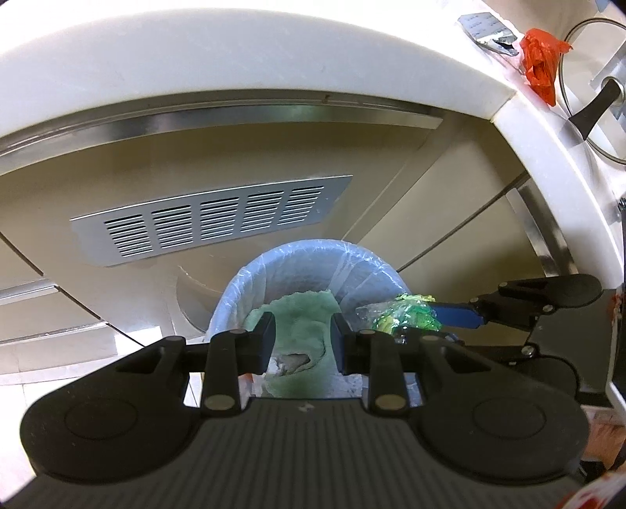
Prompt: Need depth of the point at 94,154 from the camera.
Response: Roughly 12.1 cm

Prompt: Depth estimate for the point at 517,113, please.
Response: Roughly 16.0 cm

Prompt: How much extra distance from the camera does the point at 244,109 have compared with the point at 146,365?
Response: Roughly 6.2 cm

